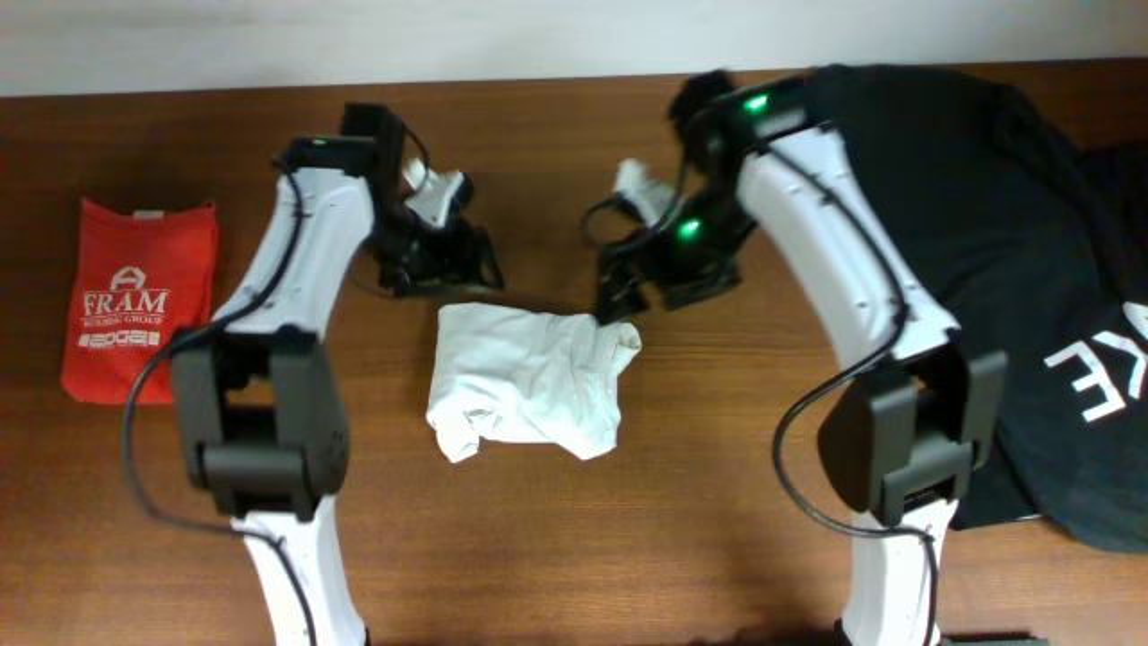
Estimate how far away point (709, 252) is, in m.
0.697
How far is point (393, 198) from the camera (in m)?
0.721
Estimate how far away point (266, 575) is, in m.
0.598
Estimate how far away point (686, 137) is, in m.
0.696
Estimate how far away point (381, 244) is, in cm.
76.2
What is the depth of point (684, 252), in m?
0.705
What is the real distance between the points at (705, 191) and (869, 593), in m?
0.344
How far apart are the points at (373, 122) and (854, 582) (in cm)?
57.4
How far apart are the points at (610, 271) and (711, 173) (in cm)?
14.1
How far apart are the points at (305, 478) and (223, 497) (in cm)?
6.2
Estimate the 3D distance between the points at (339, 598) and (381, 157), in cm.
36.0
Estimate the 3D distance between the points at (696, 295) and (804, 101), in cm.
20.3
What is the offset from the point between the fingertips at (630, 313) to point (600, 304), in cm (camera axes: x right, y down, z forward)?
-3.1, -0.8, -4.9
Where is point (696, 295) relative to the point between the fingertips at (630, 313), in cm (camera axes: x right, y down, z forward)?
5.6, -1.6, -6.1
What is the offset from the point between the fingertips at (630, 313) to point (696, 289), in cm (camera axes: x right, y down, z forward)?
5.5, -2.0, -6.6
